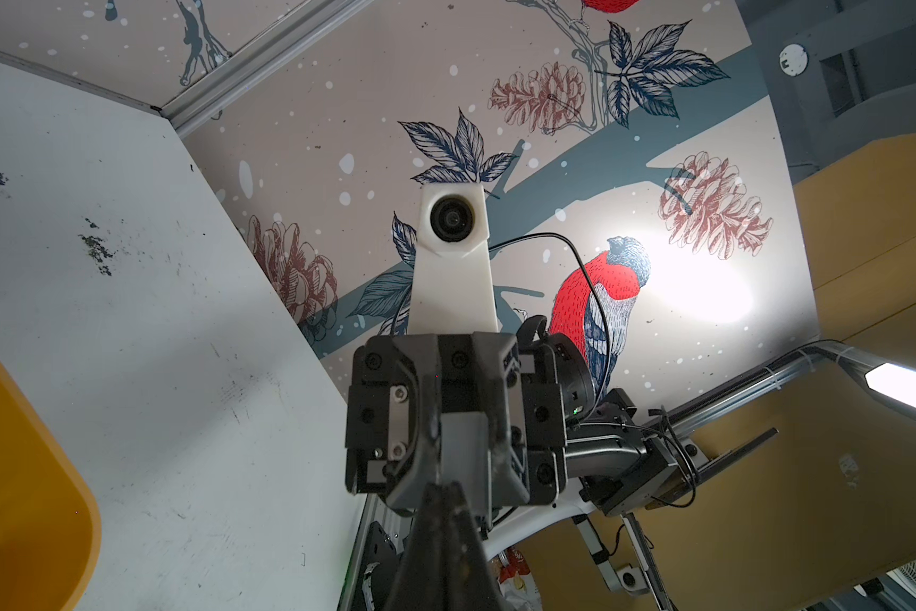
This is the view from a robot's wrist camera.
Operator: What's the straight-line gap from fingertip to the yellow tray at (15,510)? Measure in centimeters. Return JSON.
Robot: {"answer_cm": 30.4}
